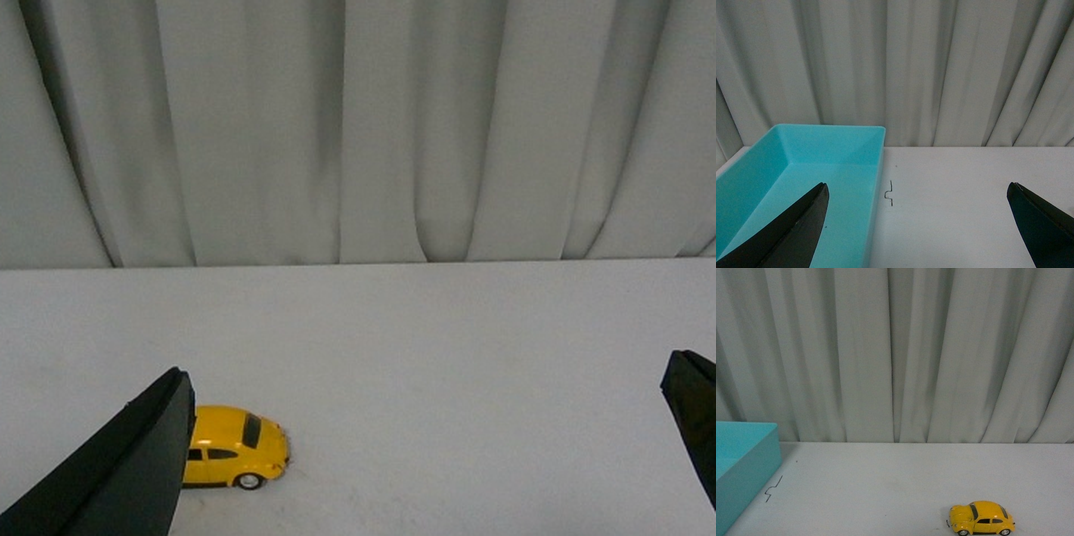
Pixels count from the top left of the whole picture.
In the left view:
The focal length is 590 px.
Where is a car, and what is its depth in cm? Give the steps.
Pixel: (239, 451)
Edges: (235, 484), (239, 409)
Apparent span = √((239 − 235)² + (484 − 409)²) = 75 px
True span ≈ 4.5 cm
Distance = focal length × true span / apparent span = 590 × 4.5 / 75 = 35.4 cm
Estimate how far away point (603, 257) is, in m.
0.588
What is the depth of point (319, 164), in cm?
52.2
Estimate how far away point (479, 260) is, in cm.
58.5
